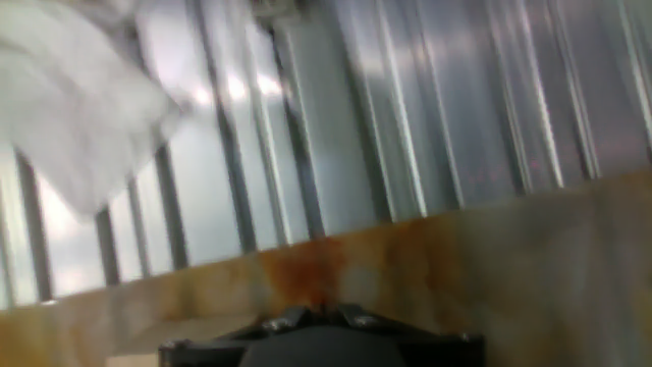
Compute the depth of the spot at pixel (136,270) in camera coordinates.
About 26.6 cm from the camera.
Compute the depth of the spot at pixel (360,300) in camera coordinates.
About 26.3 cm from the camera.
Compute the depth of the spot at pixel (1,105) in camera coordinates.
About 26.6 cm from the camera.
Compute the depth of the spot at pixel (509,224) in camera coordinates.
About 26.6 cm from the camera.
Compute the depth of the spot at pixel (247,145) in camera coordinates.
About 27.2 cm from the camera.
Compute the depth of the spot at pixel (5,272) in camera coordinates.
About 26.7 cm from the camera.
